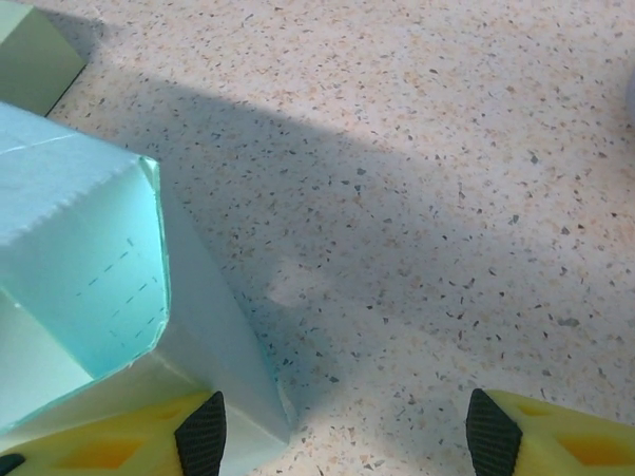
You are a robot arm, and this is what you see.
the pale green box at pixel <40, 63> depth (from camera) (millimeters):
236
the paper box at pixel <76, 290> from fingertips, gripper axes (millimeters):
left: 51 / up: 33 / back: 2
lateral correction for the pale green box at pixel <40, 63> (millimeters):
left: 175
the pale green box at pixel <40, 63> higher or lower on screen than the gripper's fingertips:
higher
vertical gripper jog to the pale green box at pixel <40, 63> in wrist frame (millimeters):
up: 68
